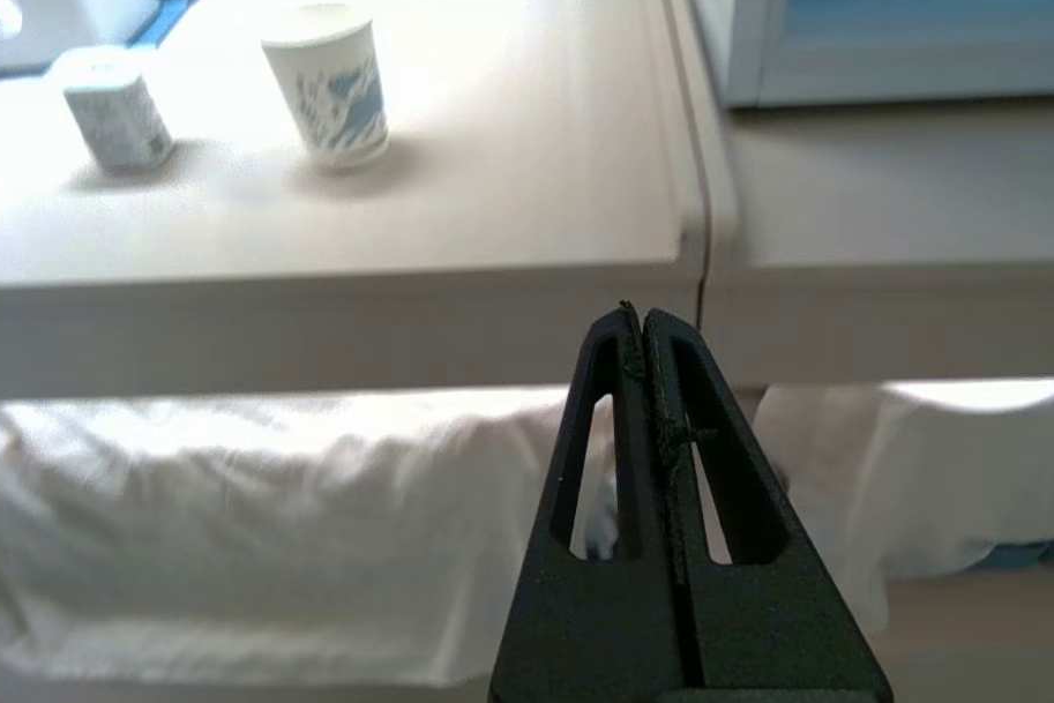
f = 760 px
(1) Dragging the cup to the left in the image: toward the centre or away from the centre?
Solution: away from the centre
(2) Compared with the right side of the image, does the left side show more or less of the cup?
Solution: more
